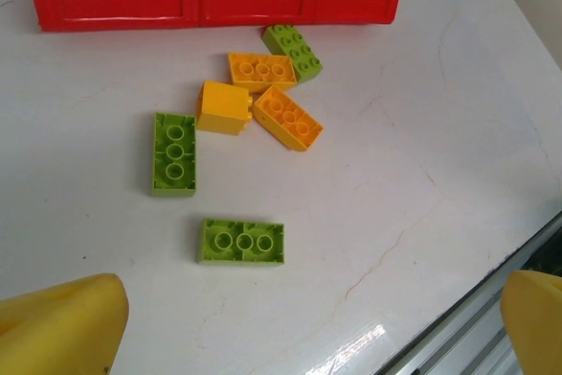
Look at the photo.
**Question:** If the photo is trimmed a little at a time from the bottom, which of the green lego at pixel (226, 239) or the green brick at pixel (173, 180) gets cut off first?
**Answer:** the green lego

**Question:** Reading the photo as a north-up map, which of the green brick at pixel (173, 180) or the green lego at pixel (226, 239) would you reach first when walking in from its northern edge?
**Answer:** the green brick

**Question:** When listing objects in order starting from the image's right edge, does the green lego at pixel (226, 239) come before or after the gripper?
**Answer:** after

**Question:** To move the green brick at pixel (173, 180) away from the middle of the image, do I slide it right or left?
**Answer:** left

